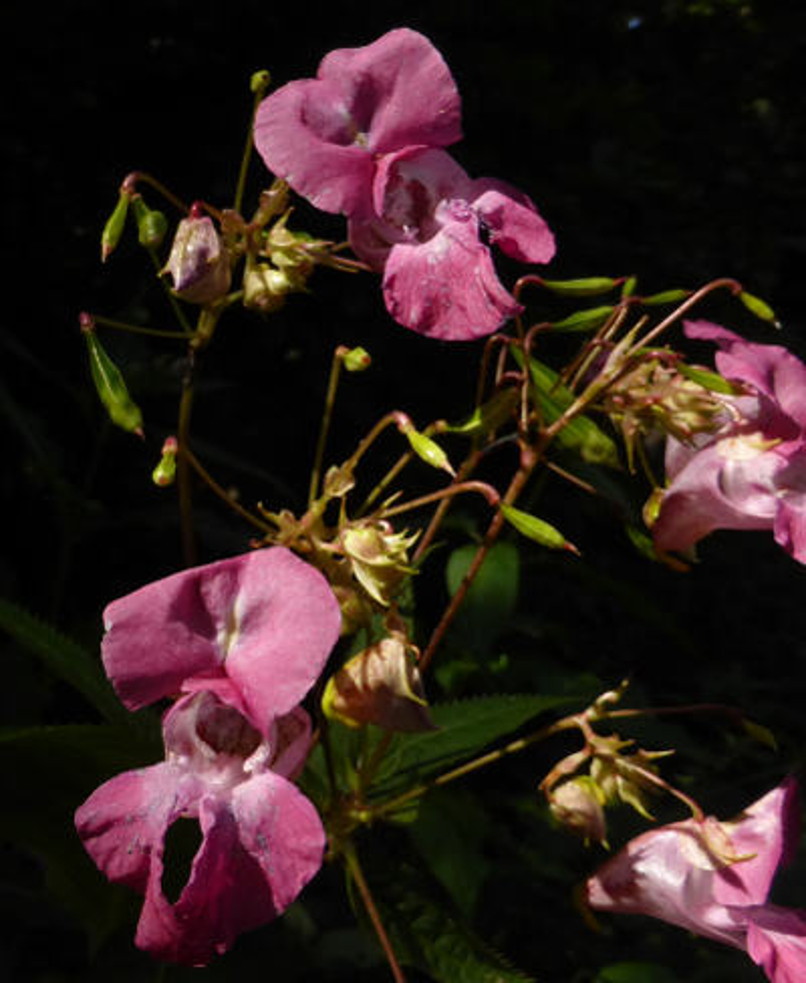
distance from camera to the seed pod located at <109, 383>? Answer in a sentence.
The seed pod located at <109, 383> appears at a camera distance of 7.0 inches.

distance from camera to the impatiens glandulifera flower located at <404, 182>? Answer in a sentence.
The impatiens glandulifera flower located at <404, 182> appears at a camera distance of 7.6 inches.

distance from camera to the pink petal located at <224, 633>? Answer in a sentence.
The pink petal located at <224, 633> appears at a camera distance of 6.8 inches.

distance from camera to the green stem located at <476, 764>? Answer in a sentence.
The green stem located at <476, 764> appears at a camera distance of 7.8 inches.

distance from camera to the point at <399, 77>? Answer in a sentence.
The point at <399, 77> appears at a camera distance of 7.4 inches.

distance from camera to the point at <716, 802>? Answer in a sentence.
The point at <716, 802> appears at a camera distance of 10.9 inches.

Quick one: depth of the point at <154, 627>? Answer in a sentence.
The point at <154, 627> lies at roughly 6.7 inches from the camera.

